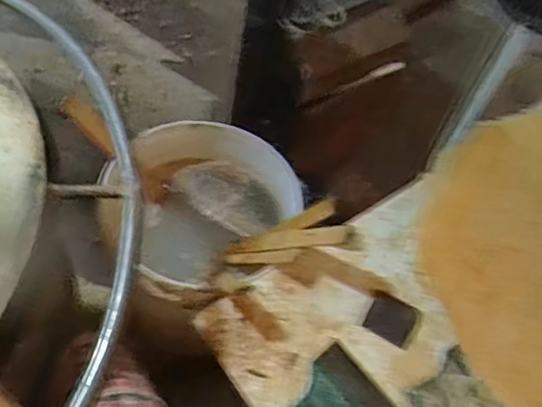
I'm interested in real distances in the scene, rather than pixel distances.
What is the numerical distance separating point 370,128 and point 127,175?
112.4cm

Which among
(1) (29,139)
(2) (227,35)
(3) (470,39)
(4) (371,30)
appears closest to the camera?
(1) (29,139)

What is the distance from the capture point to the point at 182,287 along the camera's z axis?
0.67 metres

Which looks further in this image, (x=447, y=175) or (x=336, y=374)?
(x=447, y=175)

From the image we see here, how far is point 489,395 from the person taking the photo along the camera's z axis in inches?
25.72

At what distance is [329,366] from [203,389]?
1.646 feet

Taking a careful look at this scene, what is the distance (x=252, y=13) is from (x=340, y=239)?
489mm

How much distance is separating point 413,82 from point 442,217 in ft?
2.77

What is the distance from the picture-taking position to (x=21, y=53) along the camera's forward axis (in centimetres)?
95.3

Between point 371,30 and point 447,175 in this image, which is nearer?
point 447,175

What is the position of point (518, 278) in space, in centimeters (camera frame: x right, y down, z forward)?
(33.0, 10.0, 74.3)

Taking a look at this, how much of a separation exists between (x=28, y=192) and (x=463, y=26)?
142.3 centimetres

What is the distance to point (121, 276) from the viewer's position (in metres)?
0.49

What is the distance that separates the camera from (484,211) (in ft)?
2.54

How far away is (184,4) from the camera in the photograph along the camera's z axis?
836 millimetres

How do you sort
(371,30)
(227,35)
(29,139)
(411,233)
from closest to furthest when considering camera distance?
(29,139) < (411,233) < (227,35) < (371,30)

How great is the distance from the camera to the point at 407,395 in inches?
25.27

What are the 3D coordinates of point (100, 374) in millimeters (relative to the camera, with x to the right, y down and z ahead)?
(-144, 145, 448)

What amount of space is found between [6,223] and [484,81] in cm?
93.7

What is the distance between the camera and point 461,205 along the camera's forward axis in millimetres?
783

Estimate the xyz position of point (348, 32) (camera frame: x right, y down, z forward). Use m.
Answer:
(0.195, -0.435, 1.391)

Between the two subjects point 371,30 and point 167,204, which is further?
point 371,30

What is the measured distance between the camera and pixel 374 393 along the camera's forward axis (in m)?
0.63
